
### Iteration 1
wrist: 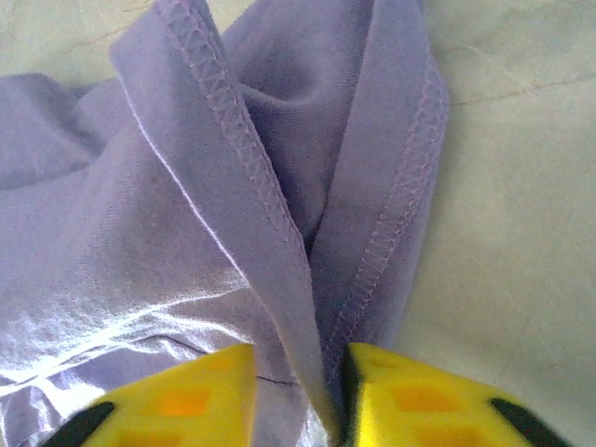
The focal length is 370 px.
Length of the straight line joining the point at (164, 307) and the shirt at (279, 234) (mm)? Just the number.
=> 61
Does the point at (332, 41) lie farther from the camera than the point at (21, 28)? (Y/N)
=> N.
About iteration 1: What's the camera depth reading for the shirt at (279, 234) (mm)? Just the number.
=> 81
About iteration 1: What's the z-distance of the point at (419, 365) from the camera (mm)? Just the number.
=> 76

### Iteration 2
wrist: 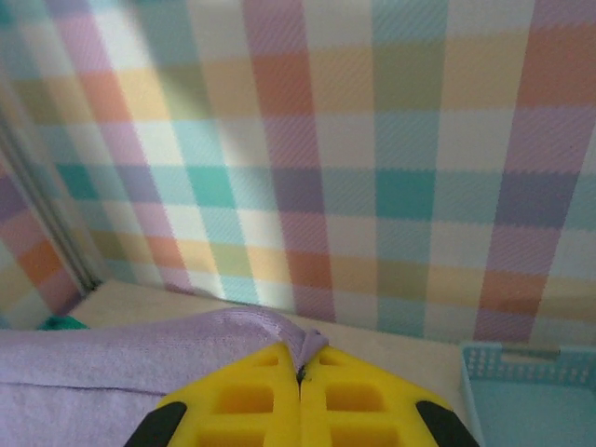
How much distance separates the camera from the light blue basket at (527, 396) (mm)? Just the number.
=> 567

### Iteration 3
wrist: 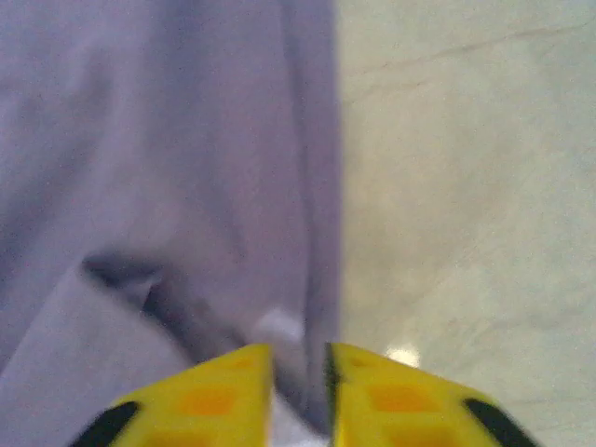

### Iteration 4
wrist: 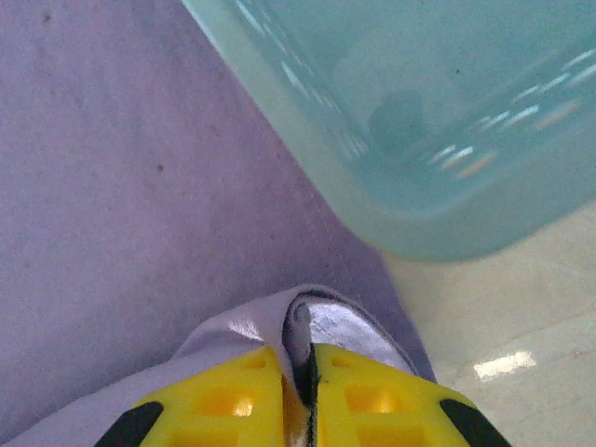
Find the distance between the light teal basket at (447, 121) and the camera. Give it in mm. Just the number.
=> 131
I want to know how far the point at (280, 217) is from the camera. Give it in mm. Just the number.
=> 152
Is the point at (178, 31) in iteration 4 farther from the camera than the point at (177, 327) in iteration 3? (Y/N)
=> Y.

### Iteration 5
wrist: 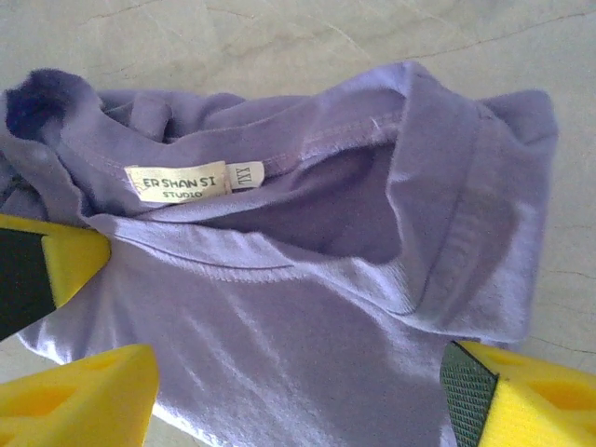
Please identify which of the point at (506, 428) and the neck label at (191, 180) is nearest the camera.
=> point at (506, 428)
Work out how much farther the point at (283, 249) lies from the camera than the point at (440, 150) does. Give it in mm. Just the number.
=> 26
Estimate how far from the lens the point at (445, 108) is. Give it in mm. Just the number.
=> 108
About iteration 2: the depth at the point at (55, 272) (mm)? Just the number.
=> 924
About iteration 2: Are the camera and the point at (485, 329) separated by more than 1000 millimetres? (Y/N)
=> N.
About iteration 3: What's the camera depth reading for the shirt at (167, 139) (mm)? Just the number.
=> 111
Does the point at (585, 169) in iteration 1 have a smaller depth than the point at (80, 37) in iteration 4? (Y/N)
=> Y.
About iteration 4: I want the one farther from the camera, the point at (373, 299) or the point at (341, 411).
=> point at (373, 299)
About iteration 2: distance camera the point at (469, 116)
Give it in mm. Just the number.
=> 476
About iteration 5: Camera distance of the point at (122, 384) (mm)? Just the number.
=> 78
